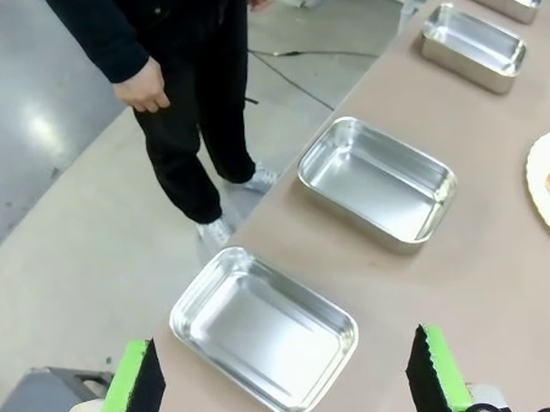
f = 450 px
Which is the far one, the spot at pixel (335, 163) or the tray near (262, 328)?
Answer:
the spot at pixel (335, 163)
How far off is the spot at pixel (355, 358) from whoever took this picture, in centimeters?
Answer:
about 48.6 cm
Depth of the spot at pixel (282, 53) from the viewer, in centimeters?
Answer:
about 200.5 cm
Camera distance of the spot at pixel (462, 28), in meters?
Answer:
about 0.737 m
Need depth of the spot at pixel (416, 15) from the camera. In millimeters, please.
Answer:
about 783 mm
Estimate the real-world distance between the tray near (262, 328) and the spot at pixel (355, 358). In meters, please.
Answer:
about 0.114 m
